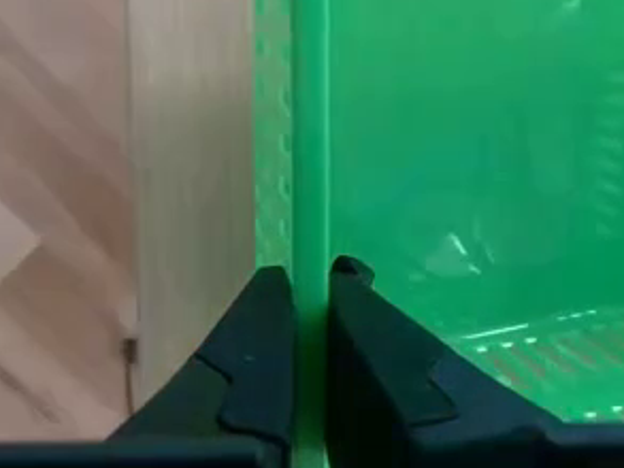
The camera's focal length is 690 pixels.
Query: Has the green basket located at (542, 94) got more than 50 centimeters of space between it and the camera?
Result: no
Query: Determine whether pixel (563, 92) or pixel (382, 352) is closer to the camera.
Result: pixel (382, 352)
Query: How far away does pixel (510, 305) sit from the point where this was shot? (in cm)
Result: 23 centimeters
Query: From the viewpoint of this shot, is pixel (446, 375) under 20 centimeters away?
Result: yes
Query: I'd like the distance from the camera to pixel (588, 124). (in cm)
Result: 23 centimeters
